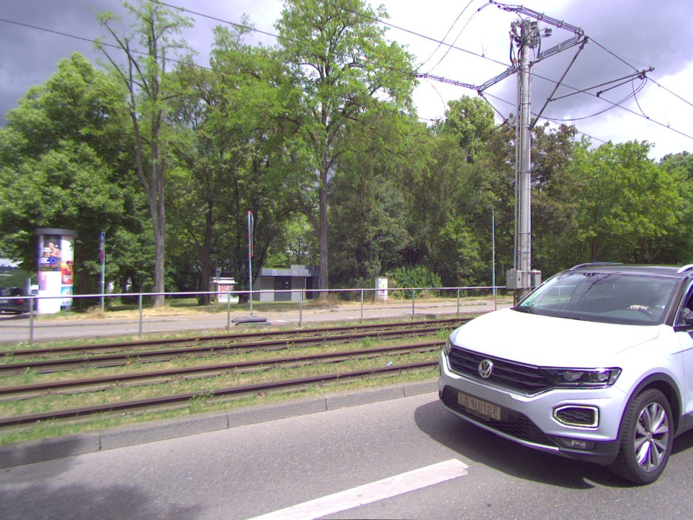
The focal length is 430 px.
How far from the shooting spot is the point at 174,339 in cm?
953

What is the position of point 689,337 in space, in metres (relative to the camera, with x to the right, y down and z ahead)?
(2.84, 0.62, 3.40)

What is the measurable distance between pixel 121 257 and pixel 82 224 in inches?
93.7

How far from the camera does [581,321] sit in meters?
3.62

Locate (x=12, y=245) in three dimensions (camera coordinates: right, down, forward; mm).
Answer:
(-15942, -685, 21188)

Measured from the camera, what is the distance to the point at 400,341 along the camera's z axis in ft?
30.6

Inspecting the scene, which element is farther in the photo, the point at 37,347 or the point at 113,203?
the point at 113,203

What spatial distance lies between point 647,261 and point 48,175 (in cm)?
5288

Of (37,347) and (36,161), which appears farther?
(36,161)

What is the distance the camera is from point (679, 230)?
41.7m

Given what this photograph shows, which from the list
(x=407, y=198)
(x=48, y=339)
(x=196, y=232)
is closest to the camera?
(x=48, y=339)

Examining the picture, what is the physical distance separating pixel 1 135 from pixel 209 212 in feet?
38.6

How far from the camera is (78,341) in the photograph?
8720 mm

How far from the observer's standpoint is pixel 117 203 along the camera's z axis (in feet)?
78.4

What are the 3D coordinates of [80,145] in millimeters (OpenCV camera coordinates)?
(-13705, -5665, 22790)

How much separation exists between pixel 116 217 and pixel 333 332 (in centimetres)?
1870

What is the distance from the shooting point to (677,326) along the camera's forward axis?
3.36 meters

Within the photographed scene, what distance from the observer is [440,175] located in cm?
2873

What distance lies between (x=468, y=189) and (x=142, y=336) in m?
24.3

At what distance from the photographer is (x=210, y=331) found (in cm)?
1048

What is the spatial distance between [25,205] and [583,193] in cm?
3588

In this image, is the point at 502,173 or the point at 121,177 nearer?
the point at 121,177

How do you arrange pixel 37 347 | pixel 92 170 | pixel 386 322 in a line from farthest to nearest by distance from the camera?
pixel 92 170 → pixel 386 322 → pixel 37 347
